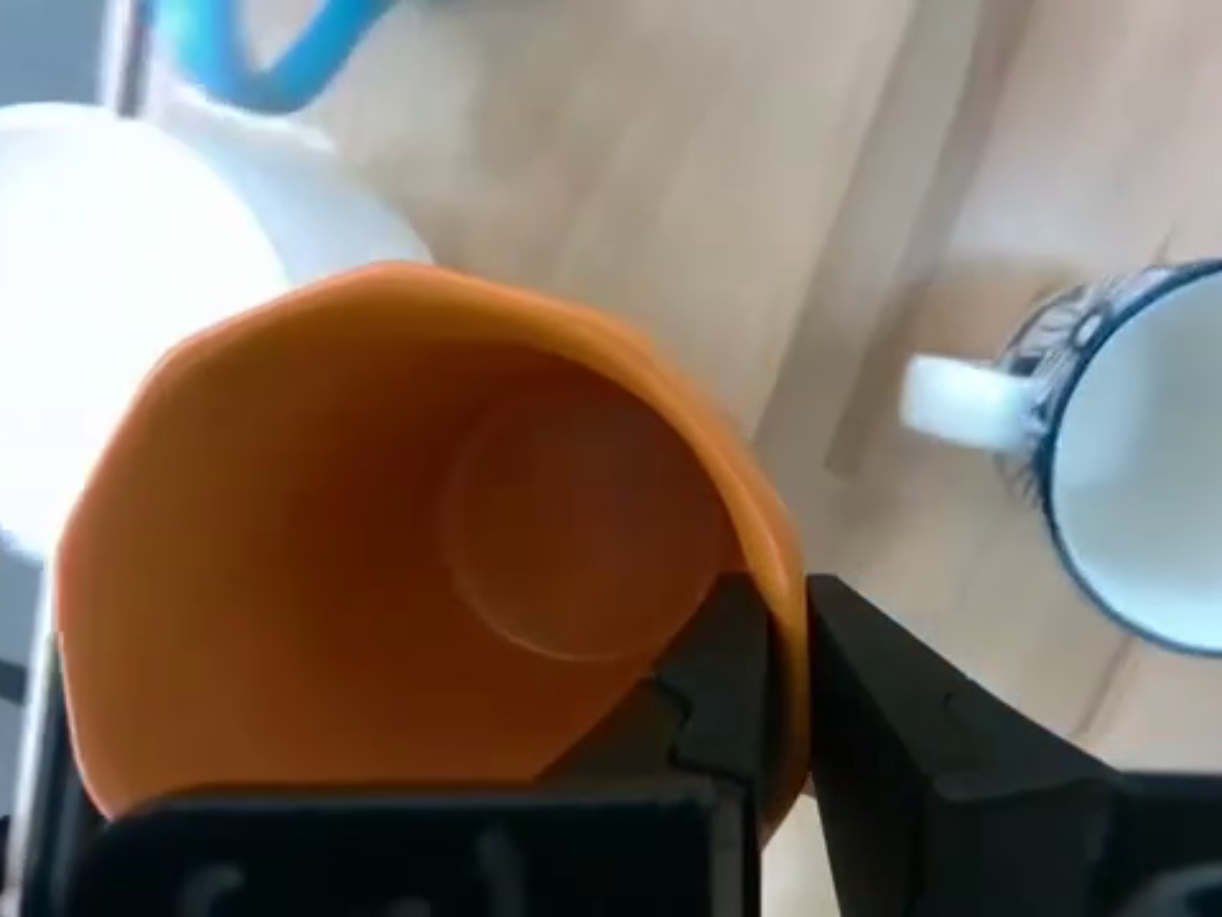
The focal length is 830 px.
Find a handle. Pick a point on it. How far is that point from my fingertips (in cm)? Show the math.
Where the fingertips would meet: pixel (778, 610), depth ≈ 11.0 cm
Handle: pixel (968, 403), depth ≈ 17.6 cm
Ahead = object depth − fingertip depth = 17.6 − 11.0 = 6.6 cm
Right of the fingertips ≈ 4.7 cm
Down from the fingertips ≈ -3.2 cm
Straight-line distance = √(ahead² + right² + down²) = √(6.6² + 4.7² + (-3.2)²) = 8.7 cm
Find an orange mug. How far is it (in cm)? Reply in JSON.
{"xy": [421, 508], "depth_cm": 15.8}
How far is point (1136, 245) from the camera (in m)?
0.26
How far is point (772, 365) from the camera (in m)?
0.23
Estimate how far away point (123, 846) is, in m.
0.04
